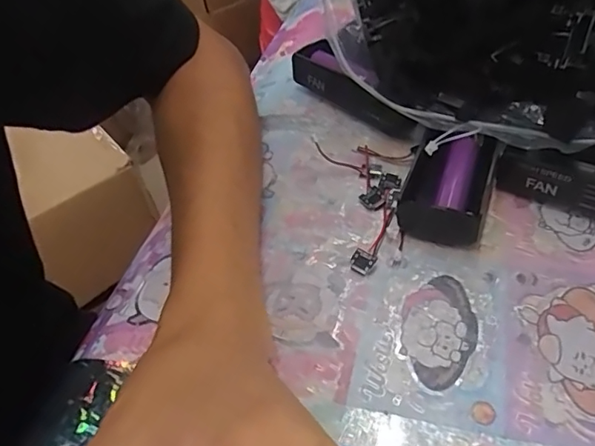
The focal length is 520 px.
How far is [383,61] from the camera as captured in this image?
1.061 ft

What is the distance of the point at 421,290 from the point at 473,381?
5.3 centimetres

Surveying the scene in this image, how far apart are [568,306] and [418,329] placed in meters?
0.074

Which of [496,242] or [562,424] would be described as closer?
[562,424]

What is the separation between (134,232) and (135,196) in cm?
6.4

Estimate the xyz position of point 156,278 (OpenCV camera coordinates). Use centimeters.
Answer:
(-7.7, 3.0, 29.2)

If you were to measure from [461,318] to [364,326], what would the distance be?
1.86 inches

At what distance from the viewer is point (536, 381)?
0.221m

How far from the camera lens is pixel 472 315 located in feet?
0.813

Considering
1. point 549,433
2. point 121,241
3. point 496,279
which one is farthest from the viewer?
point 121,241

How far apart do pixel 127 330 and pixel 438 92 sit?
225 millimetres

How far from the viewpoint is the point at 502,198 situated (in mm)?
298

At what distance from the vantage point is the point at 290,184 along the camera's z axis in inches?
12.89

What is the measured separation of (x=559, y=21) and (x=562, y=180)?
0.104m

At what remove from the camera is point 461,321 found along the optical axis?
0.247 meters

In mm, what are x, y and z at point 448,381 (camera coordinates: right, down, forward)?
(67, 70, 227)

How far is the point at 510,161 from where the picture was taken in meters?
0.282

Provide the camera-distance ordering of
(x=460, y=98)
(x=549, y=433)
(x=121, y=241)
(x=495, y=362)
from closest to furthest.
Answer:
(x=549, y=433), (x=495, y=362), (x=460, y=98), (x=121, y=241)

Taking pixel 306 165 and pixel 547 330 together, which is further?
pixel 306 165

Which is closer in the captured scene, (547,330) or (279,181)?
(547,330)

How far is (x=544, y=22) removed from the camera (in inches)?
11.94

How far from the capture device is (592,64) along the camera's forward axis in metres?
0.286

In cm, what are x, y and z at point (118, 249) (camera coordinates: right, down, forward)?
(-32.1, 4.7, 95.6)
